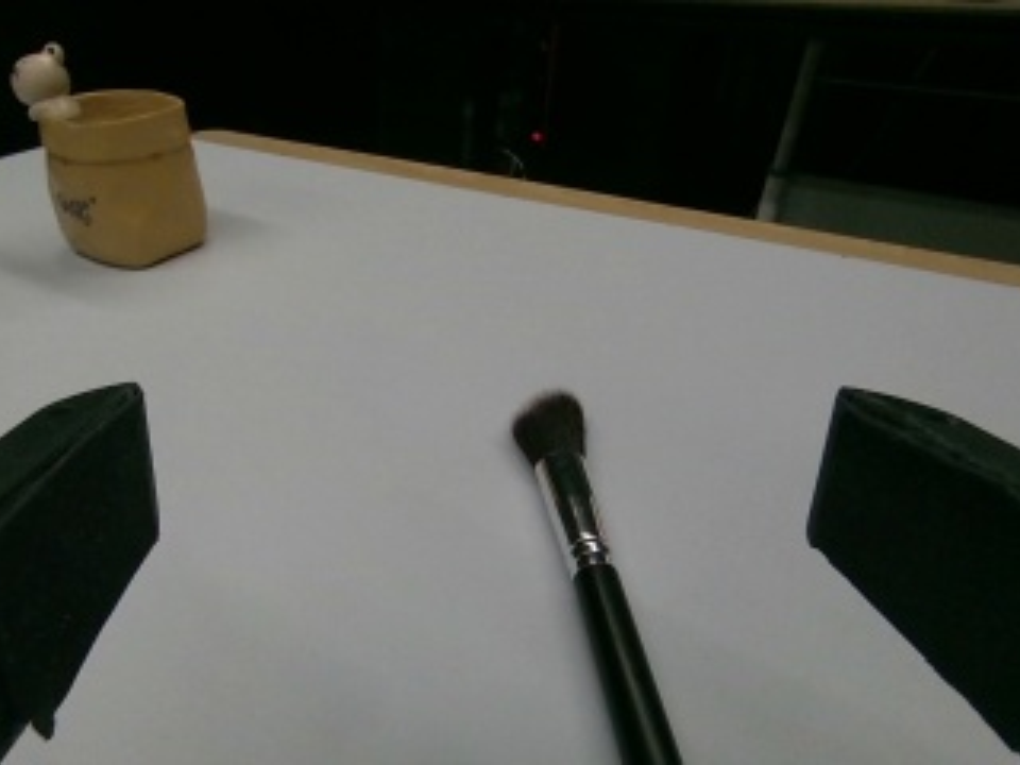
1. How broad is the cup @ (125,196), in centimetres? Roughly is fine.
Around 8 cm, I'd say.
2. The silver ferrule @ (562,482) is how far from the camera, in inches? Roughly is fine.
Roughly 8 in from the viewpoint.
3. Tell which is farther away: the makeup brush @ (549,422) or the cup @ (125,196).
The cup is the more distant one.
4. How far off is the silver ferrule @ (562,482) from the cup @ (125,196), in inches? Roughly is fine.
Close to 11 in.
